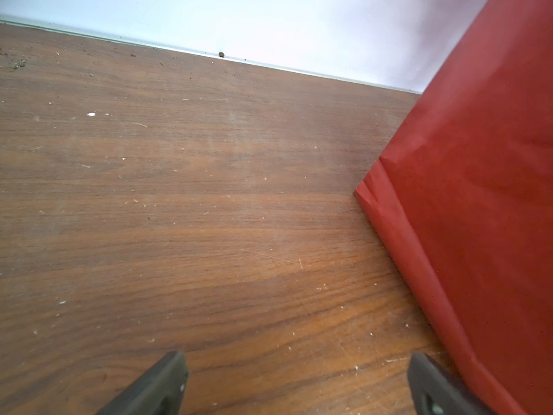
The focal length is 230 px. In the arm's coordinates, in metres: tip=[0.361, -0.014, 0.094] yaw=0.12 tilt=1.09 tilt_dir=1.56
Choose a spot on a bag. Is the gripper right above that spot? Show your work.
Bag: pixel (519, 215)
Going straight down, the gripper lands at: (266, 368)
Gap right in the picture ~ 0.126 m
Gap up in the picture ~ 0.064 m
Picture right, in the arm's axes = (cos(yaw), sin(yaw)) = (cos(0.12), sin(0.12)) = (0.993, 0.120)
Picture up, in the arm's axes = (-sin(yaw), cos(yaw)) = (-0.120, 0.993)
Move = gap right * picture right + gap up * picture up = 0.126 * (0.993, 0.120) + 0.064 * (-0.120, 0.993) = (0.117, 0.079) m
Goal = tip + move = (0.361, -0.014) + (0.117, 0.079) = (0.478, 0.065) m
Length of the move = sqrt(0.117**2 + 0.079**2) = 0.141 m
Lined up (within 0.02 m)? 0.141 >= 0.02, so no
